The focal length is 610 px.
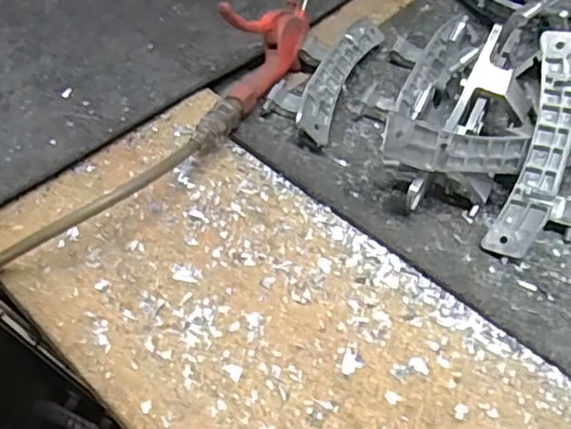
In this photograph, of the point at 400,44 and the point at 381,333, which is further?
the point at 400,44

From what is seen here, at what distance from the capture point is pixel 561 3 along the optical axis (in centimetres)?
51.1

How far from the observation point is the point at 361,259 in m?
0.422

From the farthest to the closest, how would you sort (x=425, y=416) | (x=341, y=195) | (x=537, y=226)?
(x=341, y=195) → (x=537, y=226) → (x=425, y=416)

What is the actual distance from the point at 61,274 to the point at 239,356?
138mm

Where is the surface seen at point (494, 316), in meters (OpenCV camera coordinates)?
(0.132, 0.065, 0.388)

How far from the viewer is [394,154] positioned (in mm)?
397

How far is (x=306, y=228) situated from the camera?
1.440ft

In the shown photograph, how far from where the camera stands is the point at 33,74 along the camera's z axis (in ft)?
1.775

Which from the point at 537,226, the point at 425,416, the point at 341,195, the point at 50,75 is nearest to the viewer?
the point at 425,416

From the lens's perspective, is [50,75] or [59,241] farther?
[50,75]

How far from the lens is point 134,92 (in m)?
0.523

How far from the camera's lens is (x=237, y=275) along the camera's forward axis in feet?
1.365

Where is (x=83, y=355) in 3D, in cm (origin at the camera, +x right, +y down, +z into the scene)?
(-12.5, 8.7, 37.8)

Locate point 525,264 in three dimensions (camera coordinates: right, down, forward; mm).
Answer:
(164, 34, 419)

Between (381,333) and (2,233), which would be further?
(2,233)

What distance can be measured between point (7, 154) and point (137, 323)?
0.189 m

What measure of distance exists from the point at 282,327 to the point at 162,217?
0.127m

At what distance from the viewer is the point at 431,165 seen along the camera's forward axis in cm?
40.8

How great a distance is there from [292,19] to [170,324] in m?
0.292

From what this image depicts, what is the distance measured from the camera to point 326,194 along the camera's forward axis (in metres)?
0.450

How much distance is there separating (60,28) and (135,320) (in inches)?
12.88
